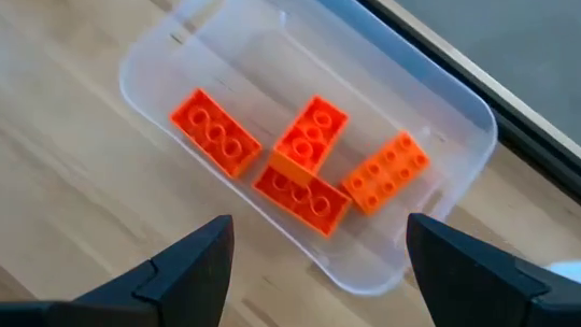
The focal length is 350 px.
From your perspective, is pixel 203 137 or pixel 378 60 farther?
pixel 378 60

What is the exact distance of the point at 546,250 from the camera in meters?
0.282

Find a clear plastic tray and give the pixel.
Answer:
(451,114)

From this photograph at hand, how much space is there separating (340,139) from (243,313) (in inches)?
6.07

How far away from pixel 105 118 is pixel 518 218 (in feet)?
1.136

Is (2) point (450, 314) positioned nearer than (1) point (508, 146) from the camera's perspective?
Yes

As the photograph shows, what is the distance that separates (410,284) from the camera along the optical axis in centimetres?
26.9

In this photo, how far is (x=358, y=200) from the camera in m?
0.254

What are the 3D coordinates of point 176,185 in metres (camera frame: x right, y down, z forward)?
(-0.089, 0.017, 0.272)

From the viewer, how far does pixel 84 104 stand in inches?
11.02

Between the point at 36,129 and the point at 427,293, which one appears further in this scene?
the point at 36,129

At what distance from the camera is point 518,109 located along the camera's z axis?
28.7 cm

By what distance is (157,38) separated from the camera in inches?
11.65

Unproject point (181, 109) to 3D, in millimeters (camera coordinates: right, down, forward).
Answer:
(-80, -40, 255)

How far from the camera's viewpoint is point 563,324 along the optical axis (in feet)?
0.170

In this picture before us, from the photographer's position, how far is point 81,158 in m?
0.271

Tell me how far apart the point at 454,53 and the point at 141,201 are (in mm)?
285

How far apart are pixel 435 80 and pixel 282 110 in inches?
5.30
